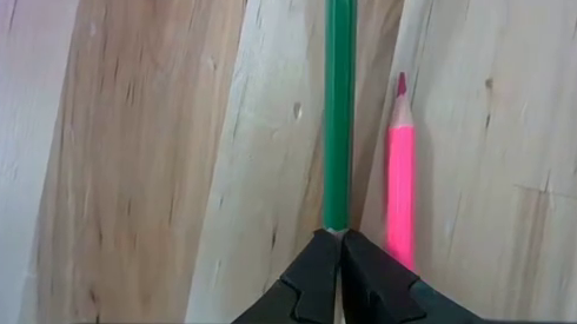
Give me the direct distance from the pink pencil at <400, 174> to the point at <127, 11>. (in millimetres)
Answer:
About 87 millimeters.
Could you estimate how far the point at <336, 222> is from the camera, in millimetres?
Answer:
About 101 millimeters.
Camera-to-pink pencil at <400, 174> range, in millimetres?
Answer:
About 105 millimeters.
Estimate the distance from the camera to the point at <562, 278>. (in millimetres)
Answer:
About 111 millimeters.
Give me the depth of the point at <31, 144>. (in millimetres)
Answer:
About 106 millimeters.
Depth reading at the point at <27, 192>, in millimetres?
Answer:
About 106 millimeters.
